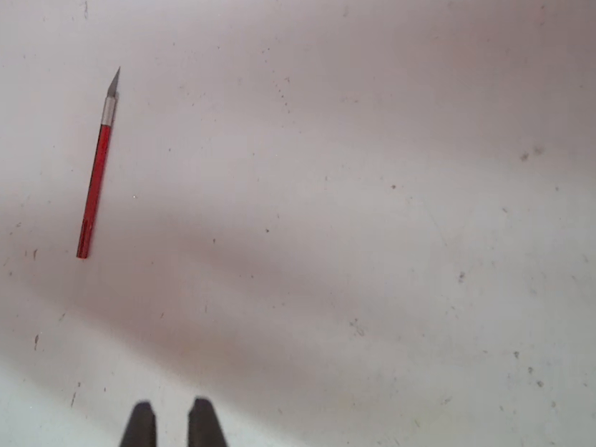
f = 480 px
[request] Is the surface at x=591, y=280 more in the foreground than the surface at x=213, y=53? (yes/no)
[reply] yes
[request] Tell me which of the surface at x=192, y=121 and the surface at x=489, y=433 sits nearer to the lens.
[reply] surface at x=489, y=433
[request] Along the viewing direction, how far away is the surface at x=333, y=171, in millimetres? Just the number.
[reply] 271
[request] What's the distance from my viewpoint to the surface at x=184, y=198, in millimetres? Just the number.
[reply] 308
